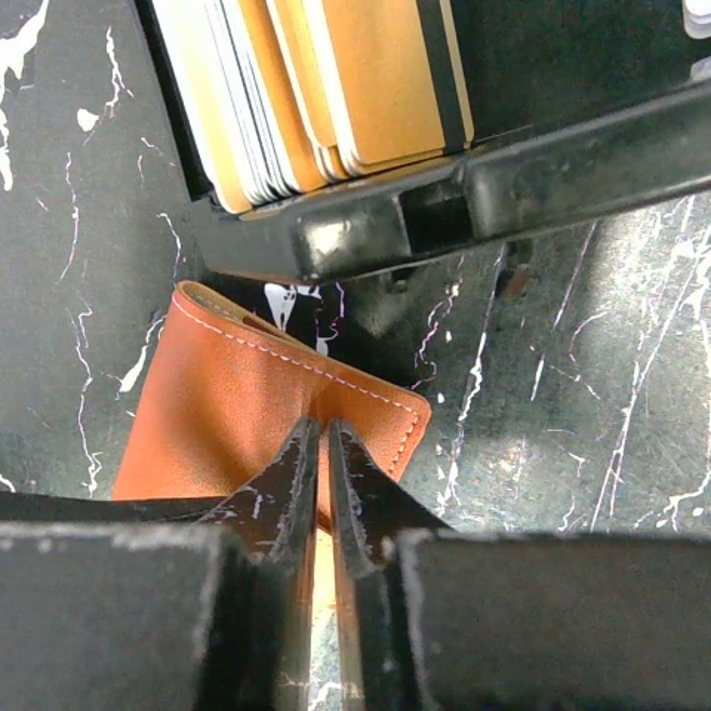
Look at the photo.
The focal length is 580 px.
Question: How far must you still advance to be level with the small brown leather-like folding wallet in centimeters?
Answer: 1.2 cm forward.

Question: State the lateral offset of the small brown leather-like folding wallet with respect to the gripper tips. In centimeters, please.
Answer: 2.5 cm left to line up with the small brown leather-like folding wallet.

